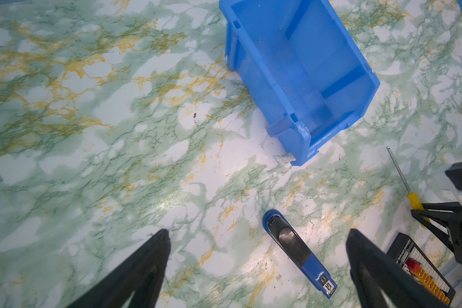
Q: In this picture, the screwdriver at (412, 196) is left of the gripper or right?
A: For the screwdriver at (412, 196), it's right.
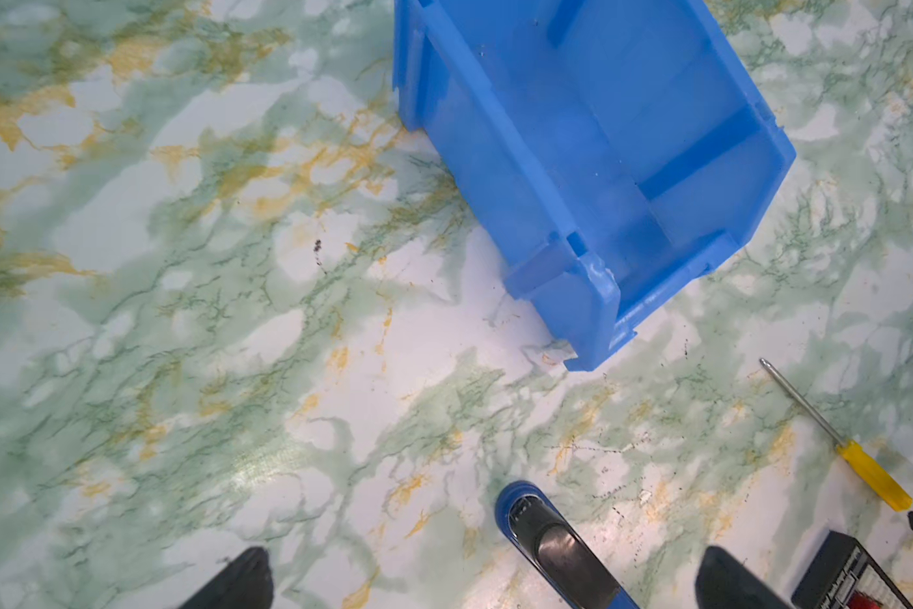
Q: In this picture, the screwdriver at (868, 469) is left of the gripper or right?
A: For the screwdriver at (868, 469), it's right.
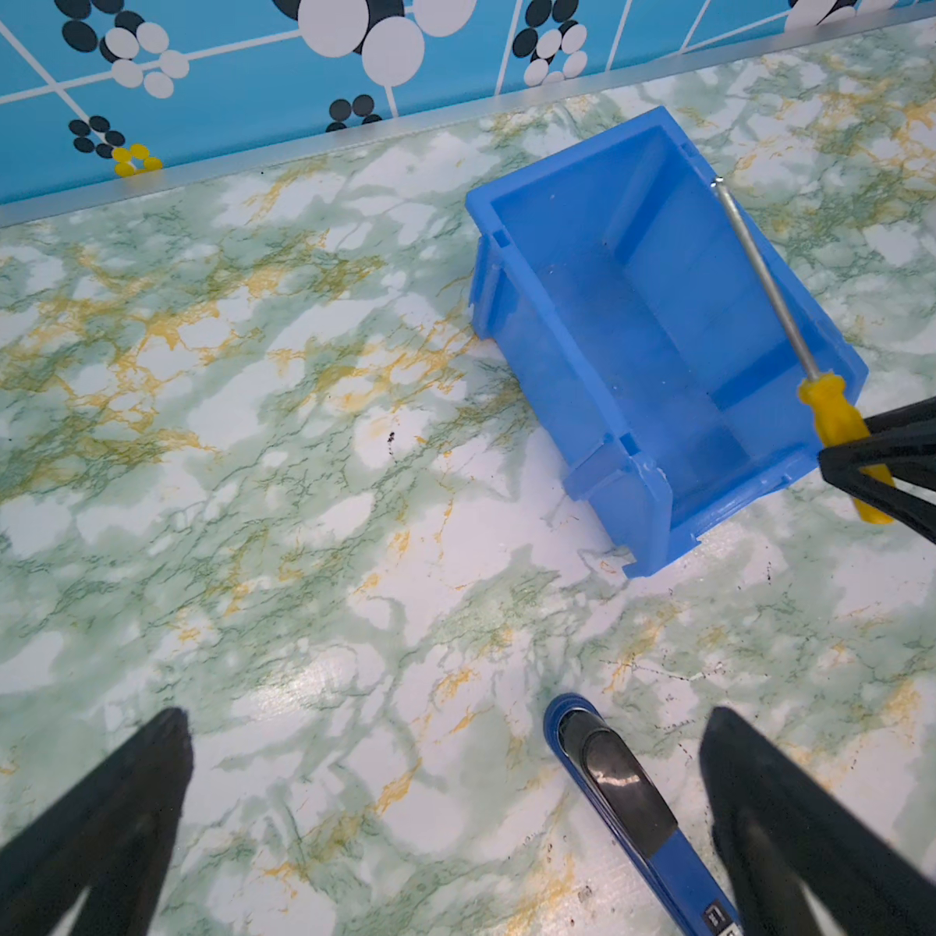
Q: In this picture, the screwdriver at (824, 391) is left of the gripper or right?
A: For the screwdriver at (824, 391), it's right.
